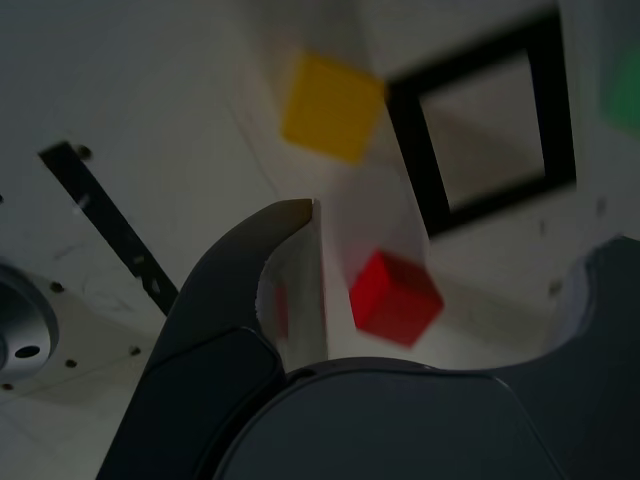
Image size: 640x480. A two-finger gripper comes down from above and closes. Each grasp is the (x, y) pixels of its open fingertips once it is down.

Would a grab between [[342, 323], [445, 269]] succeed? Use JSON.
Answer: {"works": true}

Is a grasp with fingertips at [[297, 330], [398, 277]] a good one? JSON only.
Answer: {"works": false, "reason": "finger_hits_object"}

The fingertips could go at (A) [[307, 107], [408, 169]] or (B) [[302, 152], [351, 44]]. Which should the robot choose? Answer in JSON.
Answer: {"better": "B", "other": "finger_hits_object"}

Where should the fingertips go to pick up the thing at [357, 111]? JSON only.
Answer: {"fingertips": [[269, 82], [383, 122]]}

